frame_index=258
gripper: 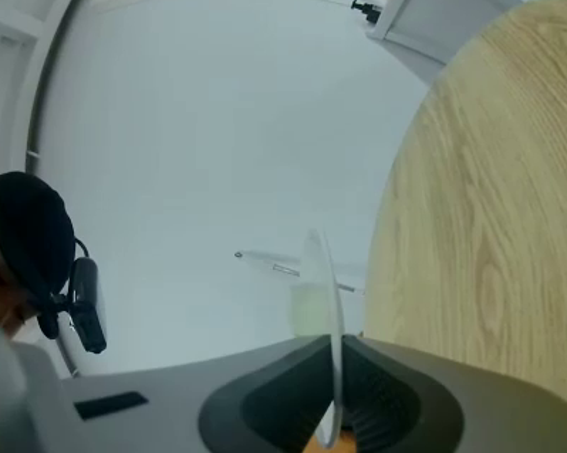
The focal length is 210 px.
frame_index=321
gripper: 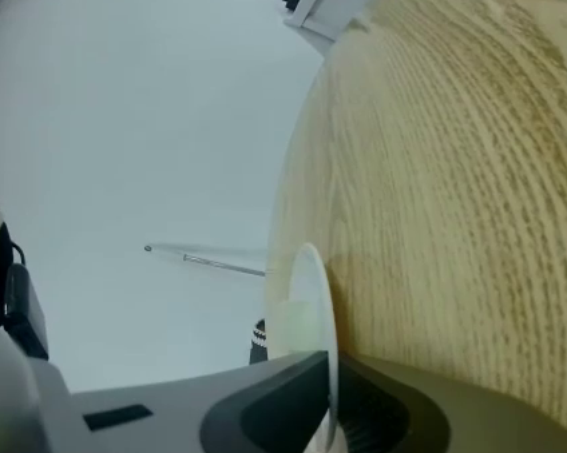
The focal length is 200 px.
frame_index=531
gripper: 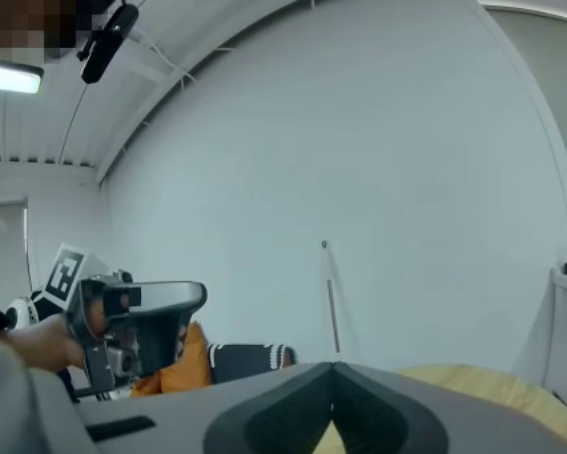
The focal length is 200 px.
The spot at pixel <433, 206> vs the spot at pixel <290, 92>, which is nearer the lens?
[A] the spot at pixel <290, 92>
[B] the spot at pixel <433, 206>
B
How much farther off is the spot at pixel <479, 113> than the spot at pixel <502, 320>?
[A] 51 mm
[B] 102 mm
B
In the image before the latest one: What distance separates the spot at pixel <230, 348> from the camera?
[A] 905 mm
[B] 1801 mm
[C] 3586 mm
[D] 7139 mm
A
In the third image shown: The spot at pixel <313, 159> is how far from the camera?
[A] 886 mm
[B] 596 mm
A
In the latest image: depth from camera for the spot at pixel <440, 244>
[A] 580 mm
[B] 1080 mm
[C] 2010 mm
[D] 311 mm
A
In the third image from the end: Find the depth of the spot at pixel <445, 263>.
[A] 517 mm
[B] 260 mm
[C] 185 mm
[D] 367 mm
C
